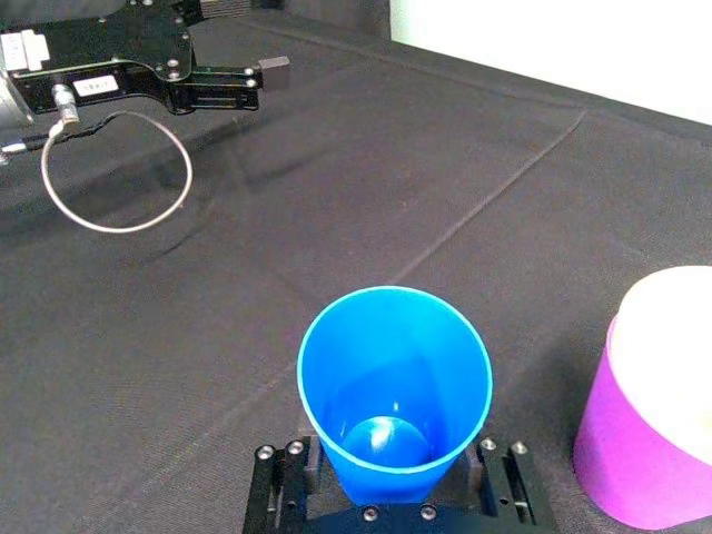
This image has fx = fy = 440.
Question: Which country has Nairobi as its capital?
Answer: Kenya

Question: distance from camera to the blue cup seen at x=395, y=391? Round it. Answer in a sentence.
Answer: The distance from the camera to the blue cup seen at x=395, y=391 comes out to 18 centimeters.

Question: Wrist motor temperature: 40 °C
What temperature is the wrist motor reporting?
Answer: The wrist motor is reporting 40 °C.

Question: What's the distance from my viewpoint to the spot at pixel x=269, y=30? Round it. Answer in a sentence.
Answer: The camera sees the spot at pixel x=269, y=30 at a depth of 63 centimeters.

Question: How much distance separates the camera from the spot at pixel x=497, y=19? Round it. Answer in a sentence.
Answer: From the viewpoint of this photo, the spot at pixel x=497, y=19 is 72 centimeters away.

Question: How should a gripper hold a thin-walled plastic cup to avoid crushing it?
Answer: Gently, with light pressure

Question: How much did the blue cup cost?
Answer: The photo can't tell us what the cup cost.

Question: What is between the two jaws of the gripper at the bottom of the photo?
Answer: A blue cup is between the gripper's jaws.

